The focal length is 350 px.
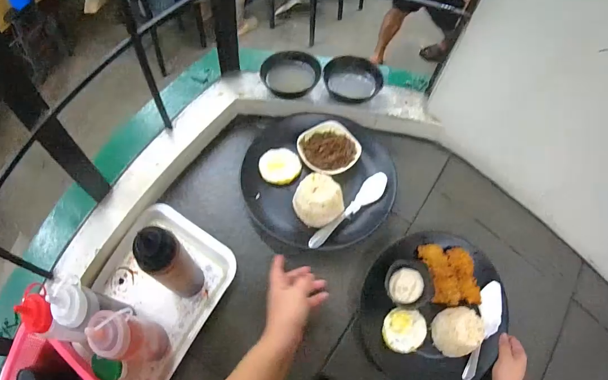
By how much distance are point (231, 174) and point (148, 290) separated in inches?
9.81

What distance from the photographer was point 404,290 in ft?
1.690

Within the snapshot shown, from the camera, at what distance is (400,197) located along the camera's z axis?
612 mm

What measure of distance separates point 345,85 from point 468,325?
470 mm

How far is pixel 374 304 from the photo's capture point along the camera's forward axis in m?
0.511

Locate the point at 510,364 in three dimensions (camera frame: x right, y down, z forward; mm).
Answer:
(327, 274, 430)

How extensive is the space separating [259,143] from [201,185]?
5.19 inches

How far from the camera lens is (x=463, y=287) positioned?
0.517 meters

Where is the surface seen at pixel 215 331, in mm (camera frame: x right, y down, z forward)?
(-145, 215, 500)

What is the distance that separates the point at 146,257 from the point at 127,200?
8.48 inches

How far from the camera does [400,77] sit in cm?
72.2

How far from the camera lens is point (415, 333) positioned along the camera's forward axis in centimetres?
48.9

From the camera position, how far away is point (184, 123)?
0.613m

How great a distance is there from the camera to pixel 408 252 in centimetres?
55.1

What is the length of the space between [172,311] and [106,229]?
0.178 metres

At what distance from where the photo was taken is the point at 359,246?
565mm

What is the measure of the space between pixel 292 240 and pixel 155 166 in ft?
0.911

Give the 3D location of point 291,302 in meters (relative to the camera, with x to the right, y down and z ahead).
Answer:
(-0.018, 0.146, 0.437)
